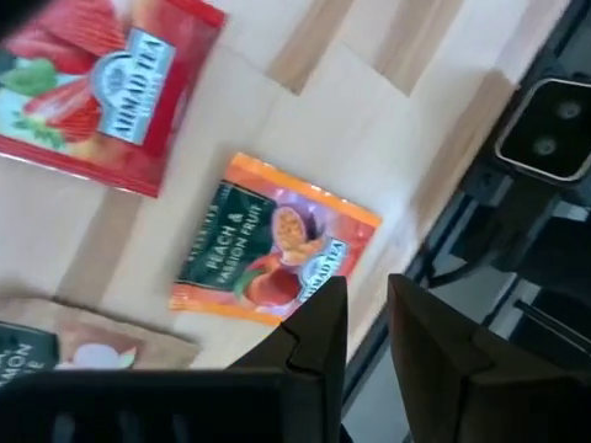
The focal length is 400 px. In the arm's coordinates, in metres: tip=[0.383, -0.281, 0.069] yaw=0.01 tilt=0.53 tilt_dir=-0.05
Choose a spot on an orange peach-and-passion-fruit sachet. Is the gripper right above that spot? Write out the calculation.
Orange peach-and-passion-fruit sachet: pixel (275, 238)
Spot straight below the gripper: (277, 222)
Error right in the image: about -0.001 m
Error up in the image: about -0.007 m
Image right, in the arm's axes = (cos(yaw), sin(yaw)) = (cos(0.01), sin(0.01)) = (1.000, 0.010)
Image up, in the arm's axes = (-sin(yaw), cos(yaw)) = (-0.010, 1.000)
Move = error right * image right + error up * image up = -0.001 * (1.000, 0.010) + (-0.007) * (-0.010, 1.000) = (-0.001, -0.007) m
Goal = tip + move = (0.383, -0.281) + (-0.001, -0.007) = (0.382, -0.288) m
Distance to move = sqrt((-0.001)^2 + (-0.007)^2) = 0.007 m
Lined up (within 0.02 m)? 0.007 < 0.02, so yes
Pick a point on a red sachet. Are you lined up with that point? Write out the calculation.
Red sachet: pixel (84, 85)
Spot straight below the gripper: (277, 222)
Error right in the image: about -0.057 m
Error up in the image: about 0.055 m
Image right, in the arm's axes = (cos(yaw), sin(yaw)) = (cos(0.01), sin(0.01)) = (1.000, 0.010)
Image up, in the arm's axes = (-sin(yaw), cos(yaw)) = (-0.010, 1.000)
Move = error right * image right + error up * image up = -0.057 * (1.000, 0.010) + 0.055 * (-0.010, 1.000) = (-0.058, 0.054) m
Goal = tip + move = (0.383, -0.281) + (-0.058, 0.054) = (0.325, -0.227) m
Distance to move = sqrt((-0.058)^2 + 0.054^2) = 0.079 m
Lined up (within 0.02 m)? 0.079 >= 0.02, so no
